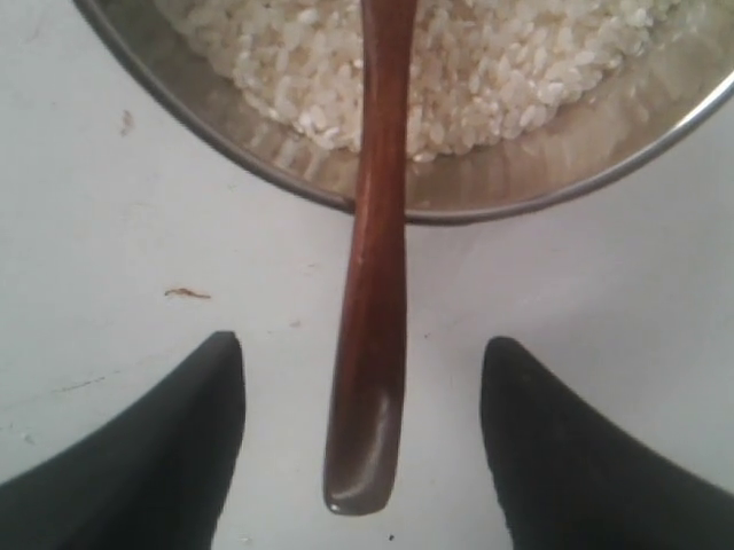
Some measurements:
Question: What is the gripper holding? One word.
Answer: Nothing

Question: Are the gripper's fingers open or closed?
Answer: Open

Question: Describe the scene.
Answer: A shiny metal bowl containing white rice sits on a white surface with a few dark marks. A dark brown wooden utensil rests across the rim, its handle pointing down between two black gripper fingers.

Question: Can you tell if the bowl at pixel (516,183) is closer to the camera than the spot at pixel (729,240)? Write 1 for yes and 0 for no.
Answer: 1

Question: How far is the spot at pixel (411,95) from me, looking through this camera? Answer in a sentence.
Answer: I'd estimate 117 mm.

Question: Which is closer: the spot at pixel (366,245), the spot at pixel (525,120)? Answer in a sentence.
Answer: The spot at pixel (366,245) is closer to the camera.

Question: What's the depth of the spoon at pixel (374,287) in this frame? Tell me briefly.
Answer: Close to 104 mm.

